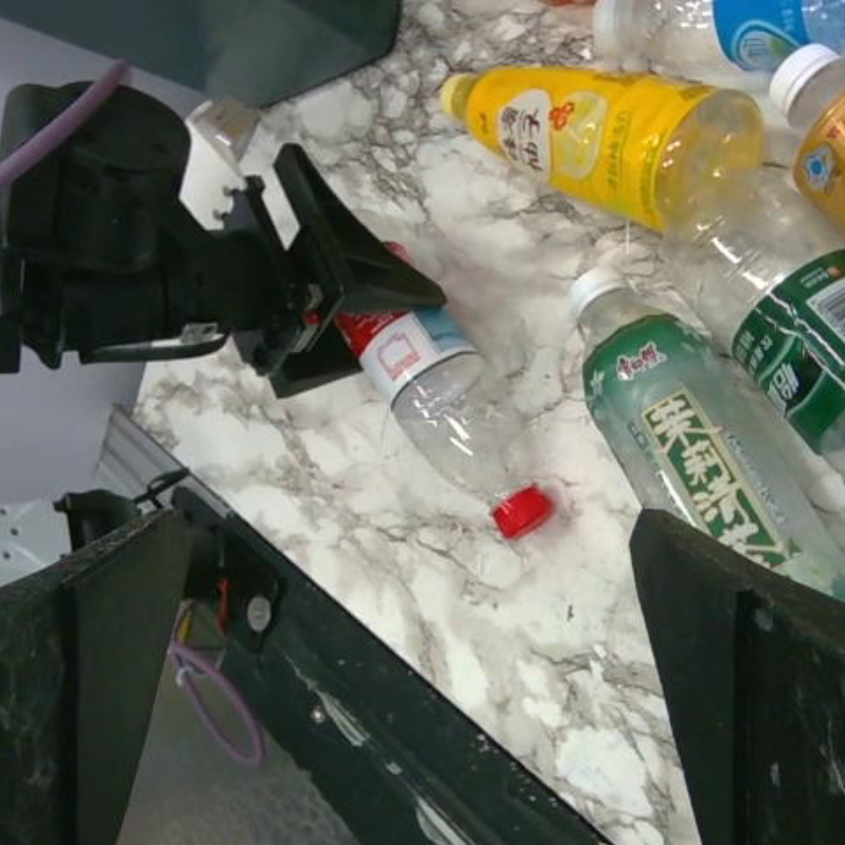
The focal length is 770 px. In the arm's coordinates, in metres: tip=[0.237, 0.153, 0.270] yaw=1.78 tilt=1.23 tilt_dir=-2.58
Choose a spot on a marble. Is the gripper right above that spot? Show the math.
Marble: pixel (509, 617)
Spot straight below the gripper: (811, 552)
Gap right in the picture: about -0.184 m
Gap up in the picture: about -0.028 m
Picture right, in the arm's axes = (cos(yaw), sin(yaw)) = (cos(1.78), sin(1.78)) = (-0.208, 0.978)
Picture up, in the arm's axes = (-sin(yaw), cos(yaw)) = (-0.978, -0.208)
Move = gap right * picture right + gap up * picture up = -0.184 * (-0.208, 0.978) + (-0.028) * (-0.978, -0.208) = (0.066, -0.174) m
Goal = tip + move = (0.237, 0.153) + (0.066, -0.174) = (0.303, -0.021) m
Length of the move = sqrt(0.066^2 + (-0.174)^2) = 0.186 m
Lined up (within 0.02 m)? 0.186 >= 0.02, so no
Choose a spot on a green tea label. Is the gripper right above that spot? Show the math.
Green tea label: pixel (831, 333)
Spot straight below the gripper: (811, 552)
Gap right in the picture: about 0.027 m
Gap up in the picture: about 0.079 m
Picture right, in the arm's axes = (cos(yaw), sin(yaw)) = (cos(1.78), sin(1.78)) = (-0.208, 0.978)
Picture up, in the arm's axes = (-sin(yaw), cos(yaw)) = (-0.978, -0.208)
Move = gap right * picture right + gap up * picture up = 0.027 * (-0.208, 0.978) + 0.079 * (-0.978, -0.208) = (-0.083, 0.010) m
Goal = tip + move = (0.237, 0.153) + (-0.083, 0.010) = (0.154, 0.163) m
Length of the move = sqrt((-0.083)^2 + 0.010^2) = 0.084 m
Lined up (within 0.02 m)? 0.084 >= 0.02, so no
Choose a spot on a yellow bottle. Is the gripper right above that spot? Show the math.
Yellow bottle: pixel (645, 141)
Spot straight below the gripper: (811, 552)
Gap right in the picture: about -0.036 m
Gap up in the picture: about 0.181 m
Picture right, in the arm's axes = (cos(yaw), sin(yaw)) = (cos(1.78), sin(1.78)) = (-0.208, 0.978)
Picture up, in the arm's axes = (-sin(yaw), cos(yaw)) = (-0.978, -0.208)
Move = gap right * picture right + gap up * picture up = -0.036 * (-0.208, 0.978) + 0.181 * (-0.978, -0.208) = (-0.170, -0.073) m
Goal = tip + move = (0.237, 0.153) + (-0.170, -0.073) = (0.067, 0.080) m
Length of the move = sqrt((-0.170)^2 + (-0.073)^2) = 0.185 m
Lined up (within 0.02 m)? 0.185 >= 0.02, so no
